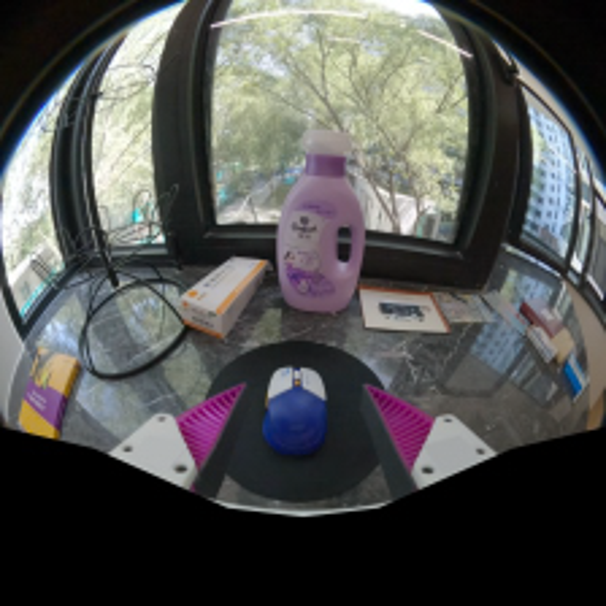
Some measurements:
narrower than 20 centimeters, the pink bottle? yes
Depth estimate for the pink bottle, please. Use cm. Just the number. 27.7
